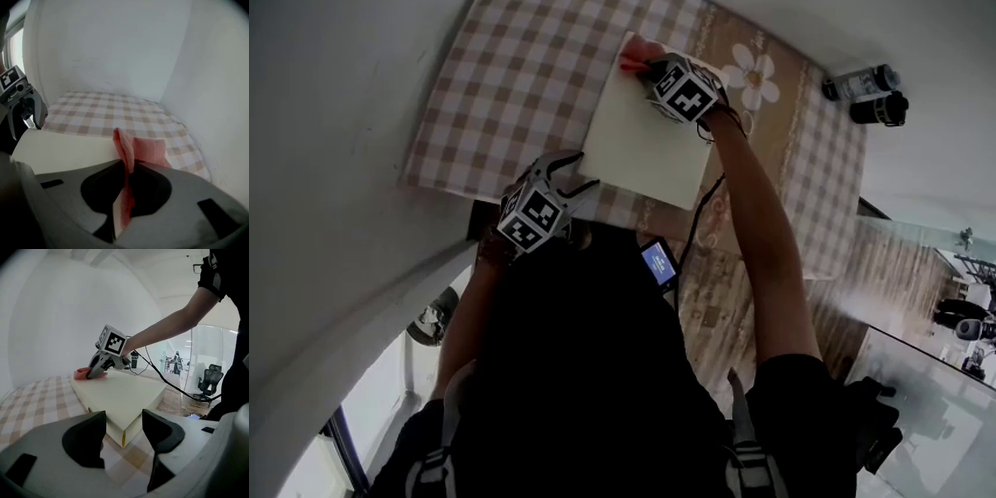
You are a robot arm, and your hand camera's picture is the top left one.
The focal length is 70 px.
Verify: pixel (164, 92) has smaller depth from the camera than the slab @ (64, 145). No
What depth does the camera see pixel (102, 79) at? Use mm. 402
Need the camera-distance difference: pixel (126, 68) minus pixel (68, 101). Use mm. 63
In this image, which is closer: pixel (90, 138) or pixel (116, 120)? pixel (90, 138)
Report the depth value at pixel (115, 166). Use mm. 81
